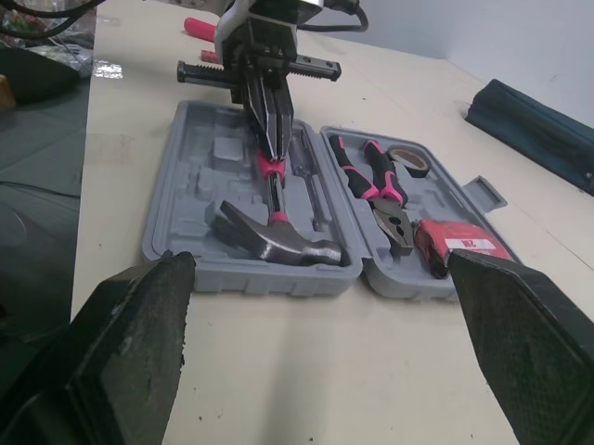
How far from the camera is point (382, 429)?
0.161 m

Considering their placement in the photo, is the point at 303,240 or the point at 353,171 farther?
the point at 353,171

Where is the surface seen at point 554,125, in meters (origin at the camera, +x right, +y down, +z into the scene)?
(0.347, -0.130, 0.486)

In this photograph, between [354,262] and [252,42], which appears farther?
[252,42]

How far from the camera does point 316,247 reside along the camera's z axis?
0.697ft

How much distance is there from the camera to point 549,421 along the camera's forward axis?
0.062 m

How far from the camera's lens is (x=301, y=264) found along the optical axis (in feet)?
0.677

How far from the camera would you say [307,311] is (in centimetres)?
20.1

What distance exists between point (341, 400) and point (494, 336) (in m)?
0.108

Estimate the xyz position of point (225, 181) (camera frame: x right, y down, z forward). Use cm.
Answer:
(-4.9, -2.8, 25.3)

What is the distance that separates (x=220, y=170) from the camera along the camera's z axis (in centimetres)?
26.0

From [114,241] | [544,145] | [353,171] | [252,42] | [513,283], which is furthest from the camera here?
[544,145]

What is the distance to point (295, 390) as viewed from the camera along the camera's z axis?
16.5 cm

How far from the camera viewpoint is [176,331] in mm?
86

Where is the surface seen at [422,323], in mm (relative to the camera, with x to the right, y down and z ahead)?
(74, 60, 215)

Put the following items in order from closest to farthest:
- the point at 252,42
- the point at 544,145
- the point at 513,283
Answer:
the point at 513,283, the point at 252,42, the point at 544,145

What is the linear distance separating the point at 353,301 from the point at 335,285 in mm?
20

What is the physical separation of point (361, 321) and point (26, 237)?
0.367 meters

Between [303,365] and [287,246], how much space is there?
0.063m

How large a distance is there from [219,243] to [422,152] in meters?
0.253

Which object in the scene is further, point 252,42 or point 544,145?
point 544,145

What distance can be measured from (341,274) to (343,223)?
0.048m

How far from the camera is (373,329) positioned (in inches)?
7.98
